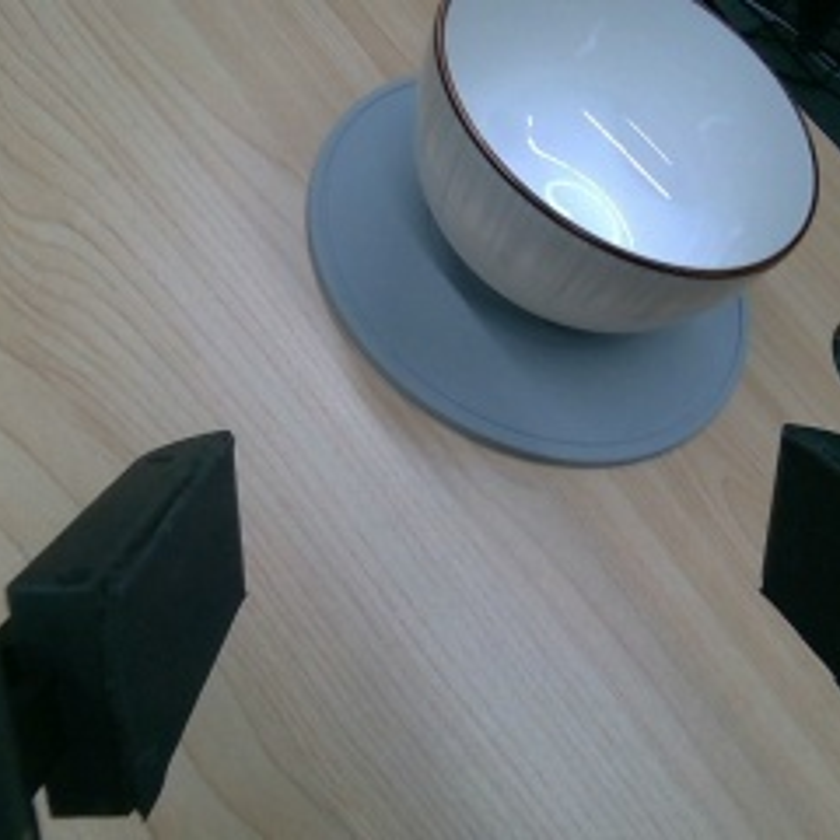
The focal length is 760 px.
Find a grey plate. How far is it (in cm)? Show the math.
Position in the image: (582, 397)
Edges: (312, 176), (695, 428)
Size in pixels = √((695 − 312)² + (428 − 176)²) = 458 px
True size ≈ 14.6 cm
Depth = focal length × true size ÷ size in pixels = 760 × 14.6 ÷ 458 = 24.2 cm
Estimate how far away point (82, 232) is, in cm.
21.1
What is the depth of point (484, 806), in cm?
18.1
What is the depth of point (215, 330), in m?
0.211
